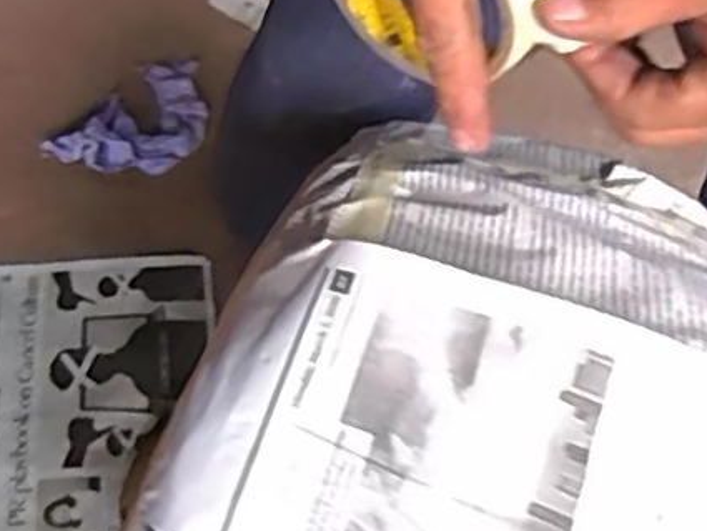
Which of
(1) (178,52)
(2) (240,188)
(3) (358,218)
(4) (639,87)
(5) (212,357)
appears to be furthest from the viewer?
(1) (178,52)

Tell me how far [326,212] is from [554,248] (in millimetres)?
88

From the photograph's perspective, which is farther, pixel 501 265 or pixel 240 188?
pixel 240 188

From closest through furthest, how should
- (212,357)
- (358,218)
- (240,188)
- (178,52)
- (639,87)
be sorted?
(639,87) < (212,357) < (358,218) < (240,188) < (178,52)

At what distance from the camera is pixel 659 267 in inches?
16.50

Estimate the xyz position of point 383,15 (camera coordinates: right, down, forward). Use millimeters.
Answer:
(11, -100, 395)

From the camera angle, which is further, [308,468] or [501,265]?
[501,265]

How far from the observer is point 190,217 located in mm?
1129

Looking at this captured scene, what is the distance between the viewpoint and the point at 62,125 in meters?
1.228

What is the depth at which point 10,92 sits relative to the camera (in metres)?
1.253

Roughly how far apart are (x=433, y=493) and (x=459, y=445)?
0.058 feet

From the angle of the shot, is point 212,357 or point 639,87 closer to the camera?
point 639,87

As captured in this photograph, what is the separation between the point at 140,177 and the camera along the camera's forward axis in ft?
3.794

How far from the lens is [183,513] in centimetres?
33.5

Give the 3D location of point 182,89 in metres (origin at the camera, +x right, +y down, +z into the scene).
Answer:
(-0.220, -0.226, 1.233)

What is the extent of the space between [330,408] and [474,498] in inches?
2.02

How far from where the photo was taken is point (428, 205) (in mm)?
421

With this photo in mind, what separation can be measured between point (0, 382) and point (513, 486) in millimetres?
777

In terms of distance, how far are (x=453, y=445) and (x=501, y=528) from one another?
1.07 inches

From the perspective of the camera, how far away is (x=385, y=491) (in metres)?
0.334

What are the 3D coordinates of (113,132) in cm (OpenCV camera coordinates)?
(-29.4, -16.1, 117.0)

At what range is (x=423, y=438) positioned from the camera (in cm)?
34.1

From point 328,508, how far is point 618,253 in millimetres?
161
